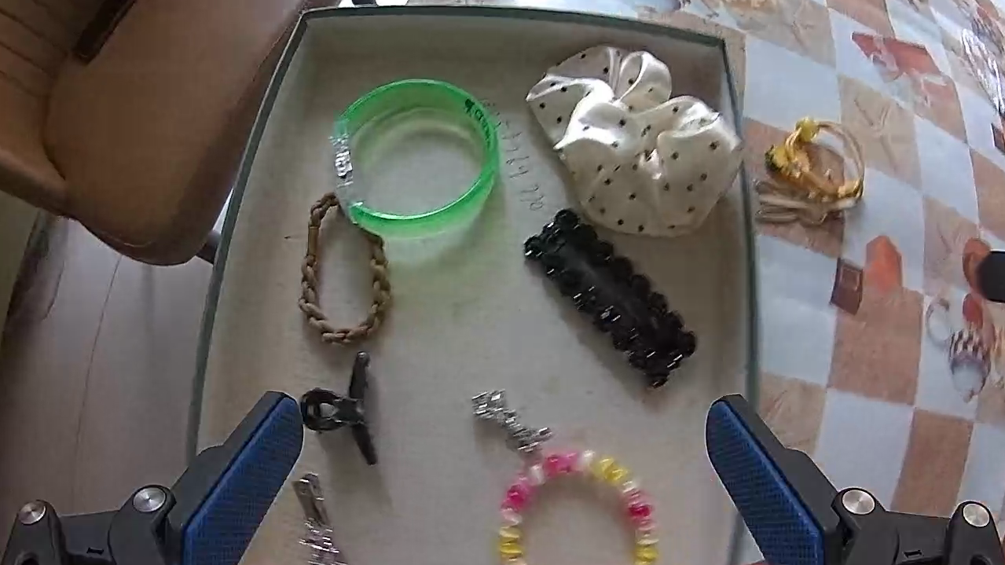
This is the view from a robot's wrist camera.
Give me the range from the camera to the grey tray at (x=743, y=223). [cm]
17.7 centimeters

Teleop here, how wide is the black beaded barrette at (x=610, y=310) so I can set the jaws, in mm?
29 millimeters

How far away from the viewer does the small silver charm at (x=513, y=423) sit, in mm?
181 millimeters

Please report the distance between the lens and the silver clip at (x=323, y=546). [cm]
16.7 centimeters

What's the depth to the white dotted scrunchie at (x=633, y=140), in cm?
17.9 centimeters

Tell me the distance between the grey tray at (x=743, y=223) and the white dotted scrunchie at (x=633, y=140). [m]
0.056 meters

